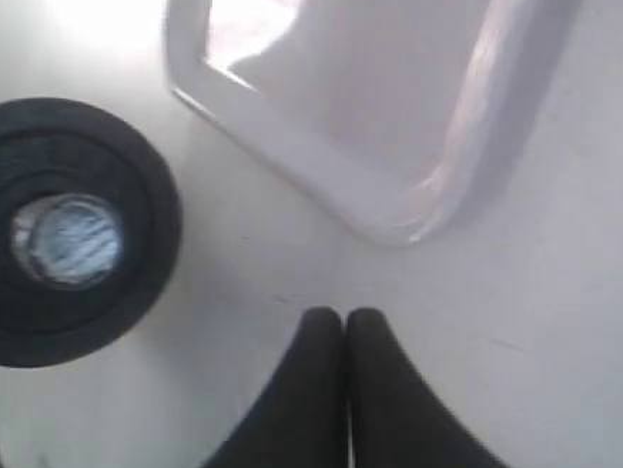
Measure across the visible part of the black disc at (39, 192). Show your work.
Real size: about 8.6 cm
Endpoints: (39, 99), (39, 365)
Apparent size = 365 - 99 = 266 px
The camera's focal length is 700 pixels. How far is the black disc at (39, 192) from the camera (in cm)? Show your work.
Distance = focal length * real size / apparent size = 700 * 8.6 / 266 = 22.6 cm
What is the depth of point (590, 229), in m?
0.166
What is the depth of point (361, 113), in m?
0.225
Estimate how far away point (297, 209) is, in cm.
25.0
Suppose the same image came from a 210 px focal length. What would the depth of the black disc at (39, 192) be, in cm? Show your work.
Distance = focal length * real size / apparent size = 210 * 8.6 / 266 = 6.8 cm
